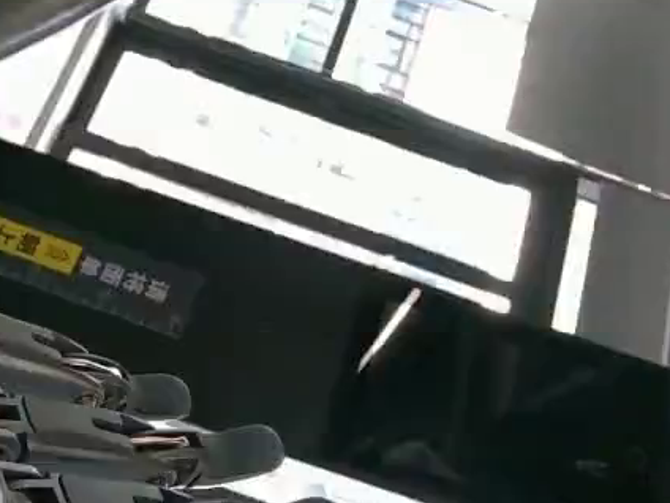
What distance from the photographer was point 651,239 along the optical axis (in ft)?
8.840

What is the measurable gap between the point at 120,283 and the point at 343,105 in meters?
2.608

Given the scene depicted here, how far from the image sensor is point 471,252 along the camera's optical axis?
2885 millimetres

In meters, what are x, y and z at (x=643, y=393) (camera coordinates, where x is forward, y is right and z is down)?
(0.523, 0.222, 0.104)

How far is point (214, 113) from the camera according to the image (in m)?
2.911

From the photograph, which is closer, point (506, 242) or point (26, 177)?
point (26, 177)

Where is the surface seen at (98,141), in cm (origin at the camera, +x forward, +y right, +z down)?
(281.5, -100.2, -46.6)

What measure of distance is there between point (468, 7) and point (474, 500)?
311.2 cm

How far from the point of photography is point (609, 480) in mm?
491

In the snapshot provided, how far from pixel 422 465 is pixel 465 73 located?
9.473 ft

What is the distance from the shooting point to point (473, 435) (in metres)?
0.480

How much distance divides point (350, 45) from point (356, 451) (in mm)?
2855

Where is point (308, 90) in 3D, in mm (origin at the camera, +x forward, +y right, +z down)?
(2985, -123, -687)

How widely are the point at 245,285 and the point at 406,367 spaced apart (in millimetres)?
127

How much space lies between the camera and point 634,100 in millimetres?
2943

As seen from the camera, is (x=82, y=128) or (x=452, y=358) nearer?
(x=452, y=358)

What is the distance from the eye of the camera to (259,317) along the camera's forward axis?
1.564 ft

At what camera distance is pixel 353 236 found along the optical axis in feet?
9.334

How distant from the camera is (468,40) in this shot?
320.7 cm

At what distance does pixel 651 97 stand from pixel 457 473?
2.843 meters

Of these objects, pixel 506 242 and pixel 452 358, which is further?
pixel 506 242
